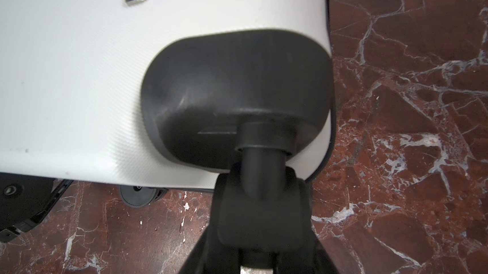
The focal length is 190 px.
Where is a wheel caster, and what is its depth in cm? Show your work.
Pixel: (136, 195)
Opposite edges: (120, 195), (159, 198)
Size in pixels = sqrt((159 - 120)^2 + (198 - 195)^2) = 39 px
True size: about 6.4 cm
Distance = focal length * true size / size in pixels = 190 * 6.4 / 39 = 31.2 cm
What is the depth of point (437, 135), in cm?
27.1
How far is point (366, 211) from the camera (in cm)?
26.8
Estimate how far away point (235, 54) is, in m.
0.070
